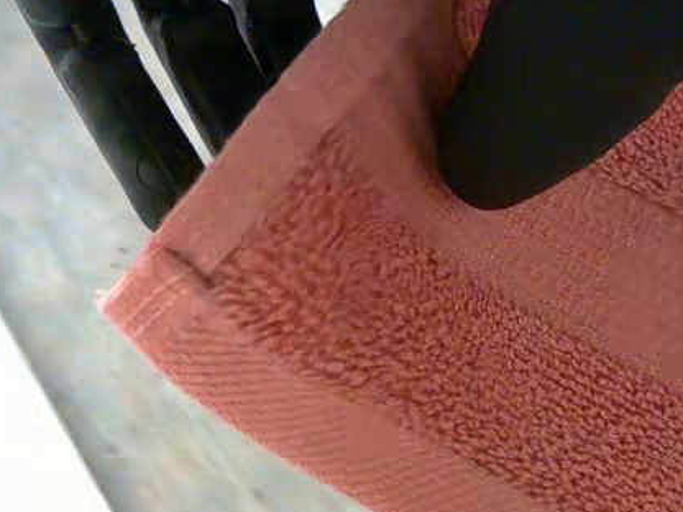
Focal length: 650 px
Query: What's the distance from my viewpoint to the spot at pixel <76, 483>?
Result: 23.2 inches
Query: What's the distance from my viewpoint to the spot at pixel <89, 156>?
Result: 29.1 inches
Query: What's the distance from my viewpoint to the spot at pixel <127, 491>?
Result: 23.0 inches
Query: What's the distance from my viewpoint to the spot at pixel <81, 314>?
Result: 26.3 inches
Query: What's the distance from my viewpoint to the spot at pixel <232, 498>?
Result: 21.6 inches
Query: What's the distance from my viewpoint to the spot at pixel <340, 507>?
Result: 20.4 inches
